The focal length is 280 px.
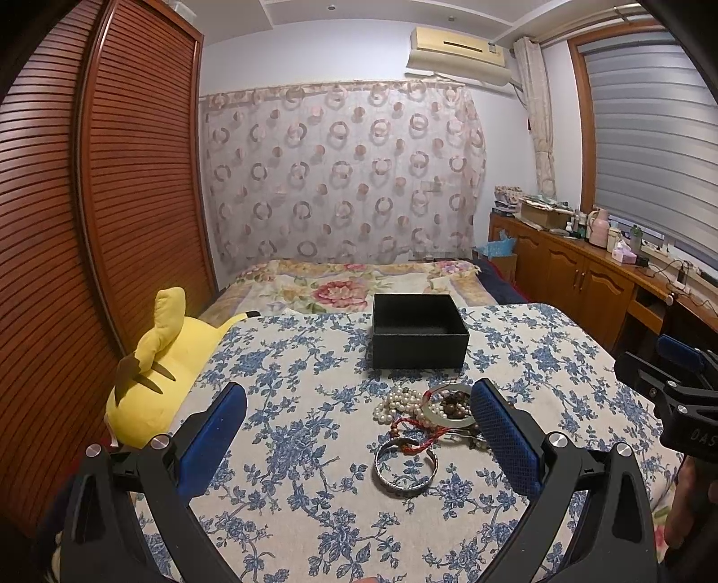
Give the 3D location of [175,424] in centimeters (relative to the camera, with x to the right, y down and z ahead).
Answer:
(-23.0, 15.0, 26.8)

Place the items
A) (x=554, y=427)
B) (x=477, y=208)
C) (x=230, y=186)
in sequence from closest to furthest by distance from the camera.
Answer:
(x=554, y=427)
(x=230, y=186)
(x=477, y=208)

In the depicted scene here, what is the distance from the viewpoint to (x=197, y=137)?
999mm

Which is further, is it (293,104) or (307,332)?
(293,104)

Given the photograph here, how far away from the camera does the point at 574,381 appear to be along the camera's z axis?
1.003 ft

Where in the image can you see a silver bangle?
(406, 468)

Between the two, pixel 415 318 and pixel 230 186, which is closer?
pixel 415 318

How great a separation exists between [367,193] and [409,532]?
7.176 ft

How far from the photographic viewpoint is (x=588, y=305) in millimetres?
1161

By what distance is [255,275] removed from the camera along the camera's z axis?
139.3 centimetres

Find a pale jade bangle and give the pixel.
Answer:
[447, 422]

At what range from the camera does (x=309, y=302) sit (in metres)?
1.197

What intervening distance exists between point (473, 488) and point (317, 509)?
14.5cm

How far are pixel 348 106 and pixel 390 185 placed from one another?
751 mm

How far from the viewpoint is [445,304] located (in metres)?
0.453

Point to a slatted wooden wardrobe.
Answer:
(89, 224)

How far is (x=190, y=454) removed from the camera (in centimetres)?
6.2

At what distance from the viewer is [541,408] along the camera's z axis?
27.7 cm

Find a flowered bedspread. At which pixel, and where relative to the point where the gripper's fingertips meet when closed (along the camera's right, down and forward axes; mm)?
(350, 283), offset (-40, -146, 1258)

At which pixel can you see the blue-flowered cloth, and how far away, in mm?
(314, 449), 258 mm

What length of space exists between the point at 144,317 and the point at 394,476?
0.917 m

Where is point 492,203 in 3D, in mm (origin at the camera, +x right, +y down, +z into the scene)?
(1217, -922, 2163)

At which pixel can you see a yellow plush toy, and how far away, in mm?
(156, 372), 474 mm
